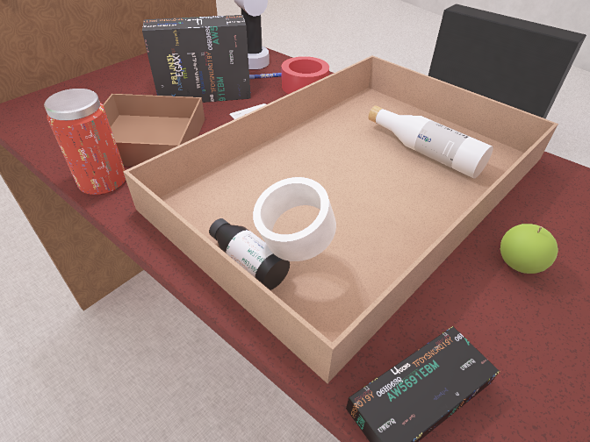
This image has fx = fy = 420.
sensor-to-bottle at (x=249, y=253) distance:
529 millimeters.
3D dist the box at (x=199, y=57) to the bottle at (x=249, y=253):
499 millimeters.
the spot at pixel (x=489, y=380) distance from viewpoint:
434 millimeters.
